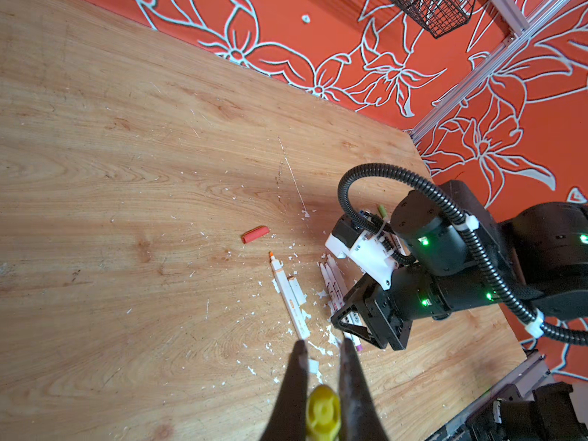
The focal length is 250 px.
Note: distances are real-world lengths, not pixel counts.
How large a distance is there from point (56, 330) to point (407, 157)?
831 mm

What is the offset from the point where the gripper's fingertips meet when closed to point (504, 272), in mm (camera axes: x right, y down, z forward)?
(162, -8, 91)

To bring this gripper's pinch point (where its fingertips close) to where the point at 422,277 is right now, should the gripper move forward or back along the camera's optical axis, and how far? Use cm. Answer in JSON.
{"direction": "forward", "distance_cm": 15.8}

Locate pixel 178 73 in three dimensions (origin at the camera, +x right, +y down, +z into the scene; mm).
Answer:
(-206, -249, 464)

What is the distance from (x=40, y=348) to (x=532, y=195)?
0.958 m

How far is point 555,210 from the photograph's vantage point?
0.191 meters

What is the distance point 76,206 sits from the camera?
29.7 centimetres

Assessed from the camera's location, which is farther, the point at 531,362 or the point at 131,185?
the point at 531,362

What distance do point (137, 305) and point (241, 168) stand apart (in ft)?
0.778

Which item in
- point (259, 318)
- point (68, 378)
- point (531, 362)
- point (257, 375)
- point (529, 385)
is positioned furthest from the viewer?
point (531, 362)

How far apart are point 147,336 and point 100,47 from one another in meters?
0.418

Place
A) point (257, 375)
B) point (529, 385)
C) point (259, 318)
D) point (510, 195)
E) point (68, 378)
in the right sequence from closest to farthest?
point (68, 378)
point (257, 375)
point (259, 318)
point (529, 385)
point (510, 195)

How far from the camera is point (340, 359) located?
0.085 metres

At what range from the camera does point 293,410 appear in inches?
2.53

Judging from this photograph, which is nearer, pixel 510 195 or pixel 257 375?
pixel 257 375

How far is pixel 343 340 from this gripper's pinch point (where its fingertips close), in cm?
29.9

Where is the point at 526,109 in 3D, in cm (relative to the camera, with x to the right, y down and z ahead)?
(65.8, -29.3, 62.5)

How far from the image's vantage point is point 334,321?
1.107 ft

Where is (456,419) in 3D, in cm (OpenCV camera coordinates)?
(26.6, 30.3, 38.7)

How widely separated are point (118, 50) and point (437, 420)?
749 millimetres

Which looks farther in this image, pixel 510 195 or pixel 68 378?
pixel 510 195

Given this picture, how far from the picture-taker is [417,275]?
0.259 meters

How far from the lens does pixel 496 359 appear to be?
1.637ft

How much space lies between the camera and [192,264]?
32.2cm

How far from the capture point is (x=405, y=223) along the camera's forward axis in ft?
0.725

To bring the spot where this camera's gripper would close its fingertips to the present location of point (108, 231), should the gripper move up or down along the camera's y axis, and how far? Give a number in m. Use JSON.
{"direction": "up", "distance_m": 0.037}

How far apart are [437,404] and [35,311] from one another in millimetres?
518
